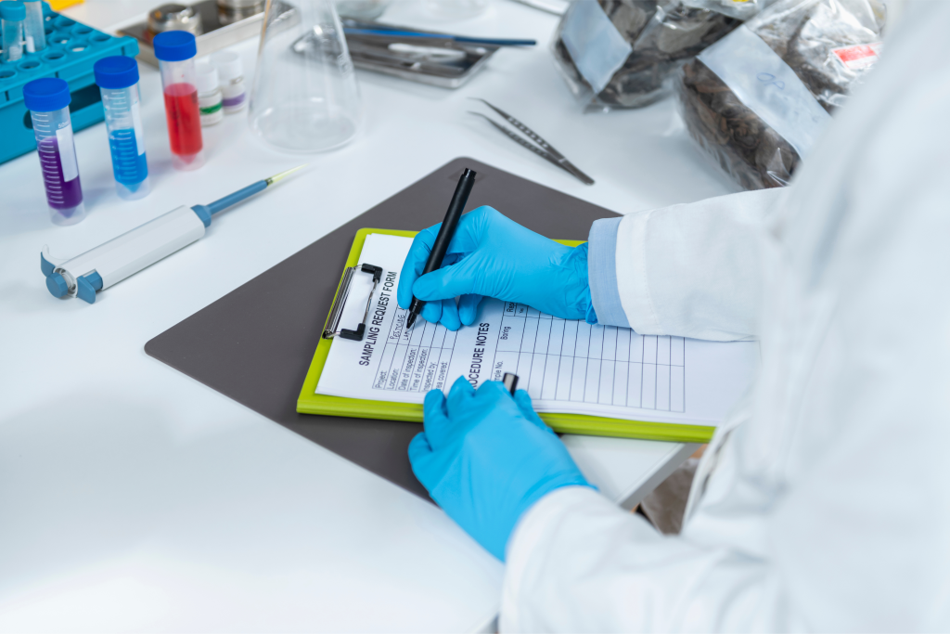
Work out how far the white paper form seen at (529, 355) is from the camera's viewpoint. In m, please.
0.68 meters

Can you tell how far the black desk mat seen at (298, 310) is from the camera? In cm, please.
72 centimeters

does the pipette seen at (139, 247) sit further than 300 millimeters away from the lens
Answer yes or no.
Yes

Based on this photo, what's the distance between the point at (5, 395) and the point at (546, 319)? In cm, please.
36 centimeters

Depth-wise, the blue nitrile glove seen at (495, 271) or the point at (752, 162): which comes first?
The blue nitrile glove seen at (495, 271)

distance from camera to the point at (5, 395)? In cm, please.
66 centimeters

